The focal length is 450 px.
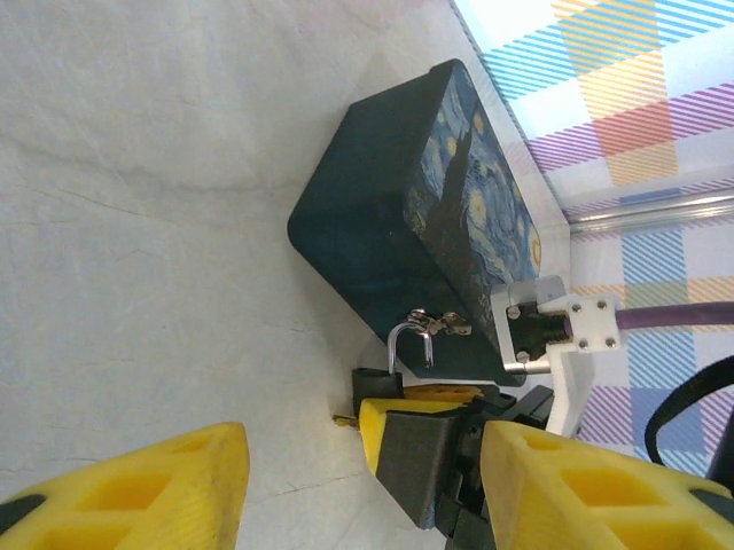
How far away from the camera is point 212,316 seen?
0.197m

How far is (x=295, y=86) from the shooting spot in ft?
0.833

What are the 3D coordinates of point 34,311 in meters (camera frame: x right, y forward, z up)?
(-0.105, 0.144, -0.011)

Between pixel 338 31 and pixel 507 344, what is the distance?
8.90 inches

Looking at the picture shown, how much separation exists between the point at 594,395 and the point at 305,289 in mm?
658

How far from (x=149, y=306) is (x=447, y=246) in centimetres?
13.5

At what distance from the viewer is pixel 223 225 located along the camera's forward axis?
8.10 inches

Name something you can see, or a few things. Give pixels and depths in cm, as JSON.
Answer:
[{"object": "padlock", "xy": [390, 364], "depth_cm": 26.8}]

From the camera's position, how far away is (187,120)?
0.196 m

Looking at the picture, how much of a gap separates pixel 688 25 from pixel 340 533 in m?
0.581

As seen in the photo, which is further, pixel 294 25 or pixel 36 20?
pixel 294 25

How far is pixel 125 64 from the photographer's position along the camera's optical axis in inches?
6.91

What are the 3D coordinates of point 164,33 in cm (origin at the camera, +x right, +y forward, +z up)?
(-8.4, 19.1, 10.4)

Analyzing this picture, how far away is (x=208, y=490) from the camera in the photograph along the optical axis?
71mm

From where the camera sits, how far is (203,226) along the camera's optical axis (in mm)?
198

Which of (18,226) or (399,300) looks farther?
(399,300)

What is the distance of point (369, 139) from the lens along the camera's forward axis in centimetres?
24.4
